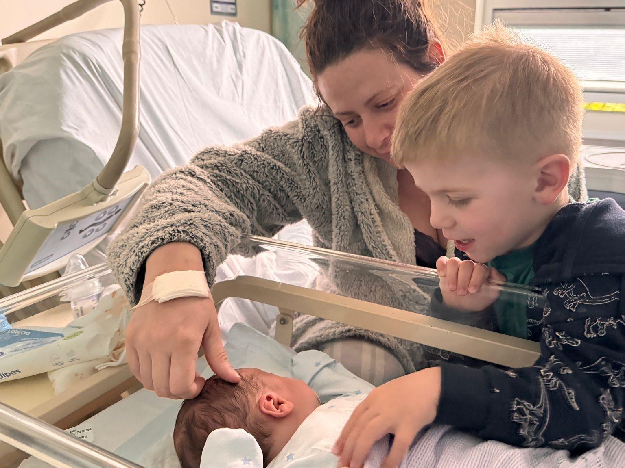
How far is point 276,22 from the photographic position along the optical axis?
2707 millimetres

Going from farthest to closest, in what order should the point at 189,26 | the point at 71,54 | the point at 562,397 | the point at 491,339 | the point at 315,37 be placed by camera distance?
1. the point at 189,26
2. the point at 71,54
3. the point at 315,37
4. the point at 491,339
5. the point at 562,397

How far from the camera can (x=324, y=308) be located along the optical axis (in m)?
0.92

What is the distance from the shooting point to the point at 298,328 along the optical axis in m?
0.99

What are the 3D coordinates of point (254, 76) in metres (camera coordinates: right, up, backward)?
(-0.23, 0.64, -2.25)

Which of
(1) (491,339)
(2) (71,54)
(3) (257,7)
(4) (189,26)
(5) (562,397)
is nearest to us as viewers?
(5) (562,397)

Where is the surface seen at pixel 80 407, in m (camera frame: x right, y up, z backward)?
(-0.33, -0.24, -0.79)

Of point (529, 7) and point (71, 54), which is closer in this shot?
point (71, 54)

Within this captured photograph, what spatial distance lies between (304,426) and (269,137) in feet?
1.97

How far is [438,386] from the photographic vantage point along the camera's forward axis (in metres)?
0.62

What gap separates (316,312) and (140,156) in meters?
0.97

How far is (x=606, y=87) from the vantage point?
244 centimetres

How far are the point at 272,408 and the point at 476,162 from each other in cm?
44

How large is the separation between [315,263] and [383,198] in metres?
0.23

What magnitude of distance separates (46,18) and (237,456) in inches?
41.6

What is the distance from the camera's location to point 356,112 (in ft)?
3.28

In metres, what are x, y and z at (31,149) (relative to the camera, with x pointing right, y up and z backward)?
(-0.67, 0.20, -1.35)

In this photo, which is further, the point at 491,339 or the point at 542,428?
the point at 491,339

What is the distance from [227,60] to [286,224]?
1203 mm

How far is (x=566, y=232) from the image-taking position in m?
0.69

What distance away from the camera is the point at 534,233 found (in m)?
0.74

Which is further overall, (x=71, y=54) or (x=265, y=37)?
(x=265, y=37)

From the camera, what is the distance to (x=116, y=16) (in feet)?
6.83
